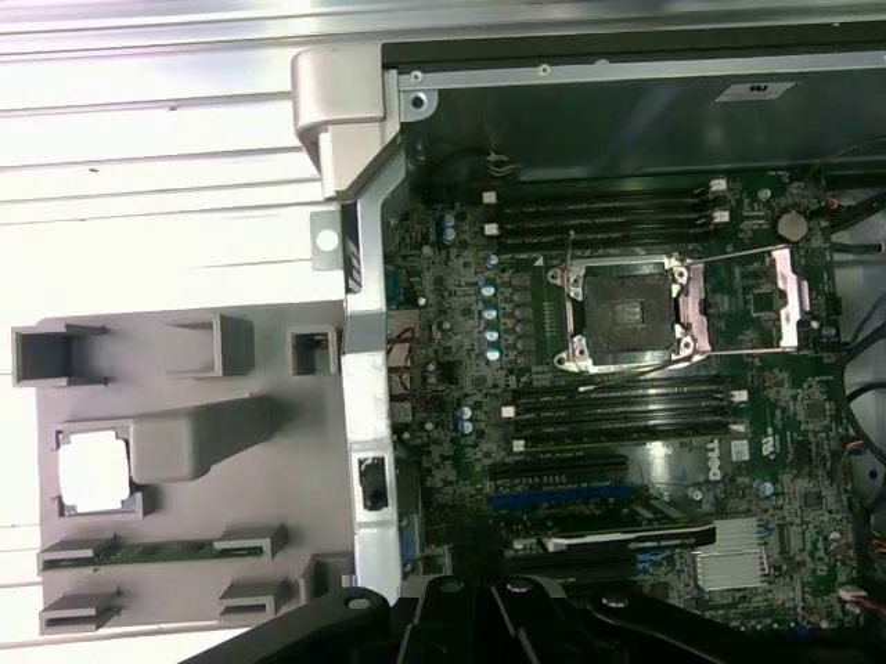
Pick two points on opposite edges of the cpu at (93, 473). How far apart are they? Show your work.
True size ≈ 5.1 cm
Edge pixels: (89, 432), (97, 510)
Apparent size = √((97 - 89)² + (510 - 432)²) = 78 px
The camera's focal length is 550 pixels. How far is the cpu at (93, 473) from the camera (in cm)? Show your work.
Distance from the camera = focal length × true size / apparent size = 550 × 5.1 / 78 = 36.0 cm
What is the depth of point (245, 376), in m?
0.37
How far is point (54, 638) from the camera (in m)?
0.36
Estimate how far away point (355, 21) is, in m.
0.38
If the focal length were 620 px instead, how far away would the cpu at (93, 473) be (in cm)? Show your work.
Distance from the camera = focal length × true size / apparent size = 620 × 5.1 / 78 = 40.5 cm
